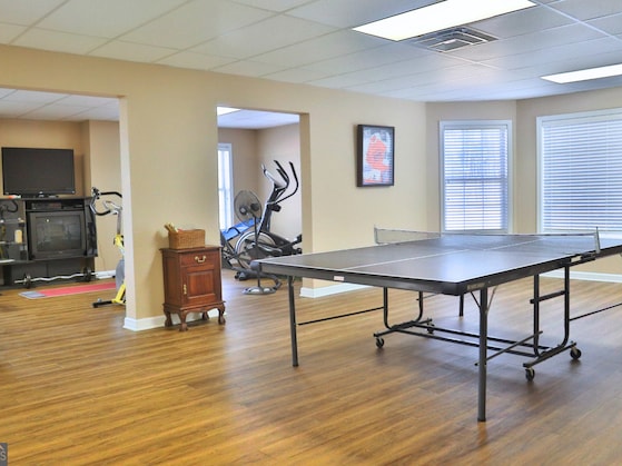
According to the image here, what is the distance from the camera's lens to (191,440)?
2853 mm

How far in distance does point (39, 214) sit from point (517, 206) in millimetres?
6865

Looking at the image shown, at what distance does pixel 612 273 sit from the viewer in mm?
7480

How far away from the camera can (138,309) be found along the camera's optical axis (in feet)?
17.3

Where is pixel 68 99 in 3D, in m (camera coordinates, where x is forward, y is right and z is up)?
(6.79, -2.86, 1.57)

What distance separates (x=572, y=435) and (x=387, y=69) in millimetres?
3968

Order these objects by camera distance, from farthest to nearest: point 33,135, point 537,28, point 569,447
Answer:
1. point 33,135
2. point 537,28
3. point 569,447

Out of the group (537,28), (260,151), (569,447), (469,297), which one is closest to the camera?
(569,447)

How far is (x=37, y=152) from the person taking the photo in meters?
8.36

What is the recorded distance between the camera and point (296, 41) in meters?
4.60

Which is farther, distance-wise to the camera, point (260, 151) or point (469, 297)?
point (260, 151)

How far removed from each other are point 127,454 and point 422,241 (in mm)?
3045

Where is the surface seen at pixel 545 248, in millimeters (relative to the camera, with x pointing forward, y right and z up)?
(4152, 1649, -109)

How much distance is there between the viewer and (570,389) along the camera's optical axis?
11.5 feet

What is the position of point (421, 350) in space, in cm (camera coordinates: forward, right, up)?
(440, 82, -88)

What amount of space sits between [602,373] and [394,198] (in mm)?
4226

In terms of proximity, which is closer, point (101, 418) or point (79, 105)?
point (101, 418)

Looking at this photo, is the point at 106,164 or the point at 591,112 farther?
the point at 106,164

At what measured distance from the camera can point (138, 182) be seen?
5.23 metres

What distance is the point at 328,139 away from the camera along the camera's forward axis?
6.88 metres

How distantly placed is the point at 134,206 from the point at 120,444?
9.15ft

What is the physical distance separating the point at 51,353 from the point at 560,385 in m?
3.68

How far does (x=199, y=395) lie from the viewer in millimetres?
3507
